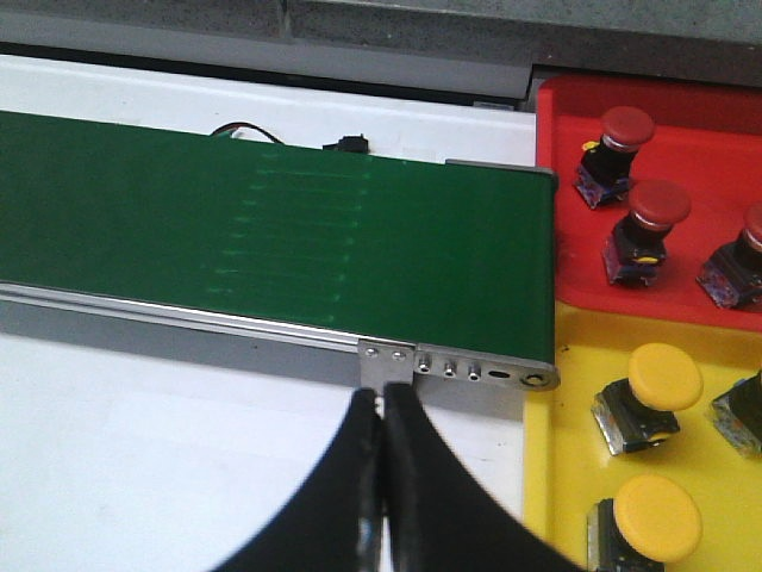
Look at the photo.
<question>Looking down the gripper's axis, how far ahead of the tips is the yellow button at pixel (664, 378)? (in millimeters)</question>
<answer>169 mm</answer>
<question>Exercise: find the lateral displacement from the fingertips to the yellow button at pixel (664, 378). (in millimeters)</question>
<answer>144 mm right</answer>
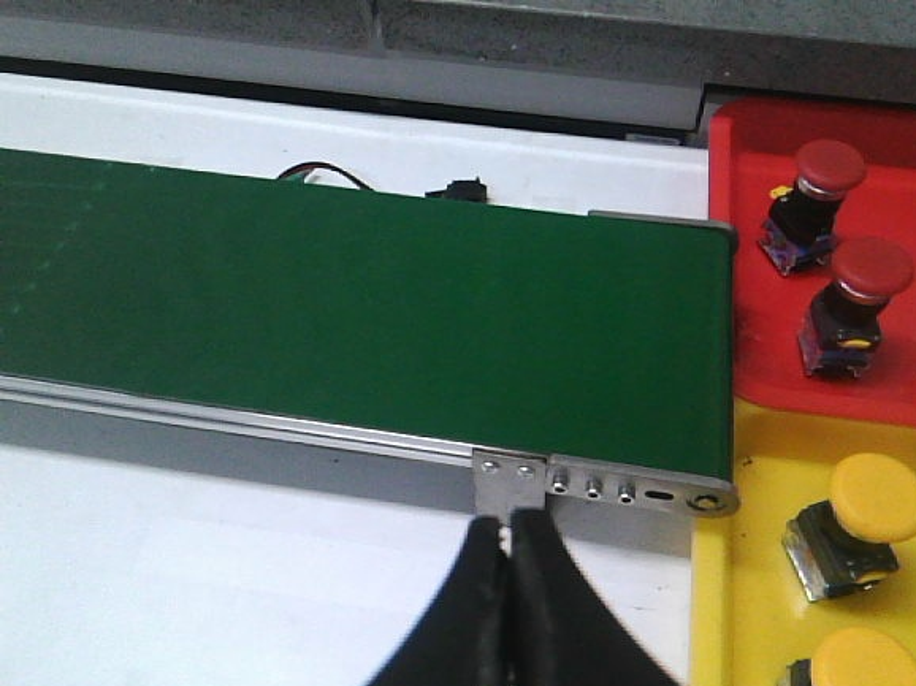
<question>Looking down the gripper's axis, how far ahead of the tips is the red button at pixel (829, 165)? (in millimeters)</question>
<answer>334 mm</answer>
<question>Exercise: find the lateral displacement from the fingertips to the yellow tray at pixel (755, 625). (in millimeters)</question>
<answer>109 mm right</answer>
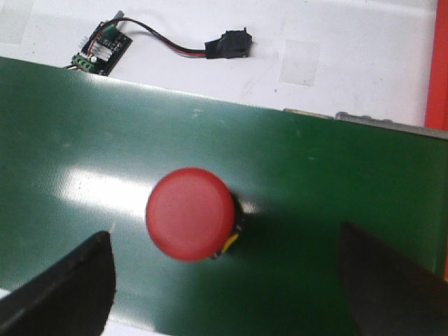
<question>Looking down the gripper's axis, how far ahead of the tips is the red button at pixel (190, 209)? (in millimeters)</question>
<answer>17 mm</answer>
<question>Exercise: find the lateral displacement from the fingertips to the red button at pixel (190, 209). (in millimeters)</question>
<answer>15 mm left</answer>
